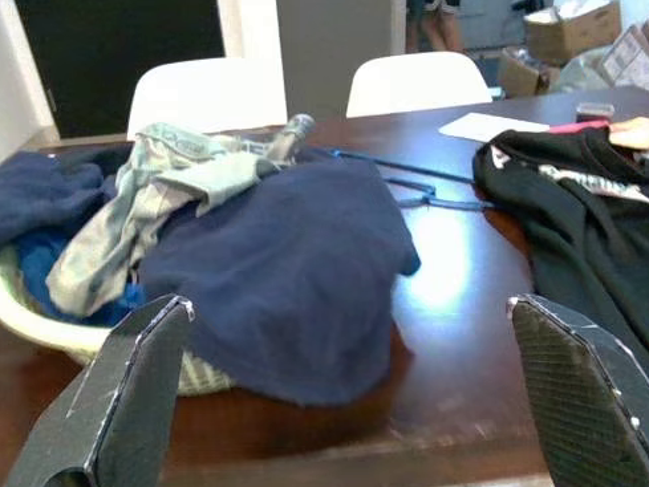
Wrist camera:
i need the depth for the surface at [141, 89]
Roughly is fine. 101 centimeters
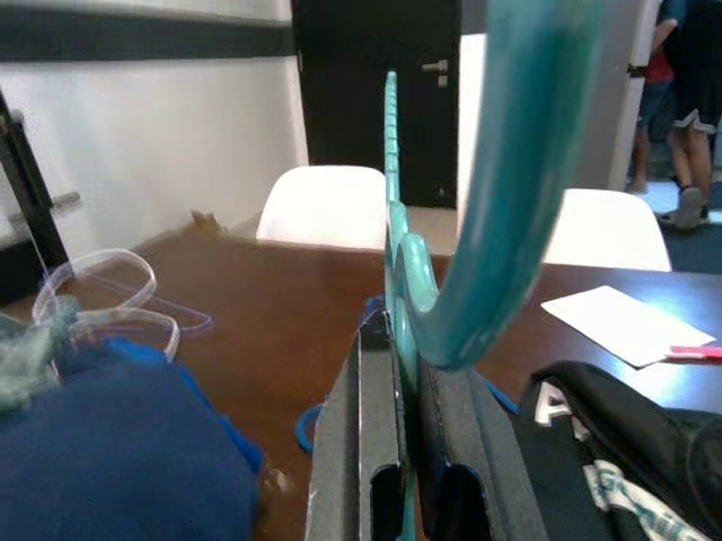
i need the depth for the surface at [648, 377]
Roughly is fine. 41 centimeters
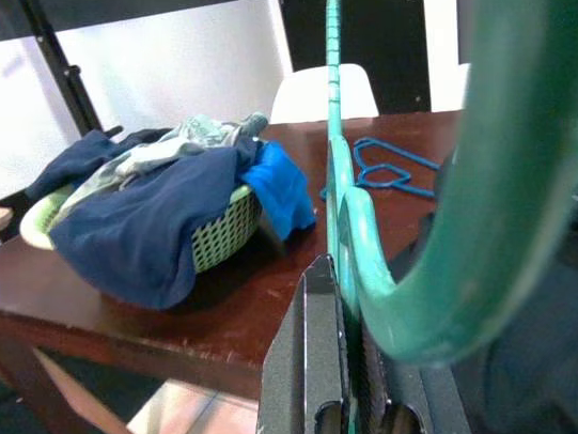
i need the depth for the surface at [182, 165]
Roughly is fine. 41 centimeters
